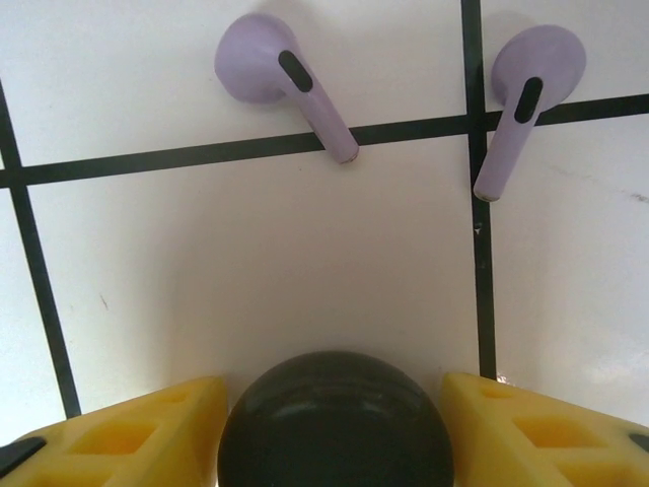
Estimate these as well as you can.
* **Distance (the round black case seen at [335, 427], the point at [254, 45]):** 71 mm
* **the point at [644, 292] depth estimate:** 91 mm
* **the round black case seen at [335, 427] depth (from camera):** 75 mm
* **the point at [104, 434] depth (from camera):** 70 mm
